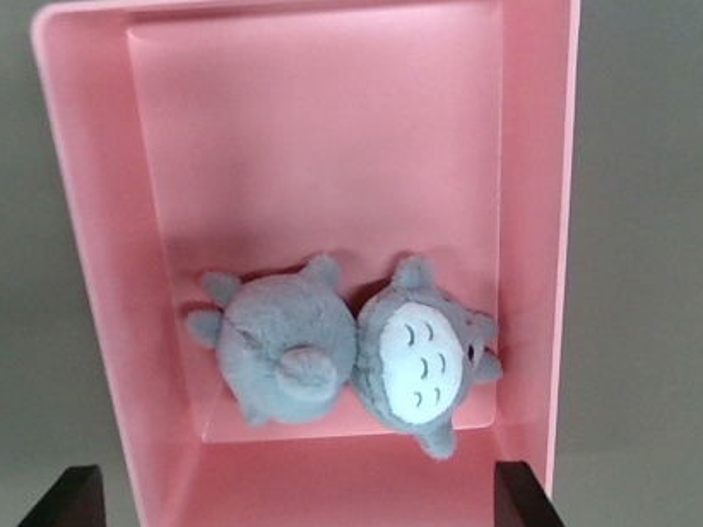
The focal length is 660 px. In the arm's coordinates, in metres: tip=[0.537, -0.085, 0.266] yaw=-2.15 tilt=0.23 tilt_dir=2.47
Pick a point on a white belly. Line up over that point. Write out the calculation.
White belly: pixel (419, 355)
Where the gripper would land: (329, 184)
Error right in the image ≈ 0.053 m
Error up in the image ≈ -0.083 m
Image right, in the arm's axes = (cos(yaw), sin(yaw)) = (cos(-2.15), sin(-2.15)) = (-0.547, -0.837)
Image up, in the arm's axes = (-sin(yaw), cos(yaw)) = (0.837, -0.547)
Move = error right × image right + error up × image up = 0.053 × (-0.547, -0.837) + (-0.083) × (0.837, -0.547) = (-0.098, 0.001) m
Target = tip + move = (0.537, -0.085) + (-0.098, 0.001) = (0.439, -0.084) m
Length of the move = √((-0.098)² + 0.001²) = 0.098 m
Lined up already (within 0.02 m)? 0.098 ≥ 0.02, so no
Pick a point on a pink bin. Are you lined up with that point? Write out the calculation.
Pink bin: pixel (305, 112)
Where the gripper would land: (329, 184)
Error right in the image ≈ -0.014 m
Error up in the image ≈ 0.046 m
Image right, in the arm's axes = (cos(yaw), sin(yaw)) = (cos(-2.15), sin(-2.15)) = (-0.547, -0.837)
Image up, in the arm's axes = (-sin(yaw), cos(yaw)) = (0.837, -0.547)
Move = error right × image right + error up × image up = -0.014 × (-0.547, -0.837) + 0.046 × (0.837, -0.547) = (0.046, -0.013) m
Target = tip + move = (0.537, -0.085) + (0.046, -0.013) = (0.583, -0.098) m
Length of the move = √(0.046² + (-0.013)²) = 0.048 m
Lined up (within 0.02 m)? 0.048 ≥ 0.02, so no
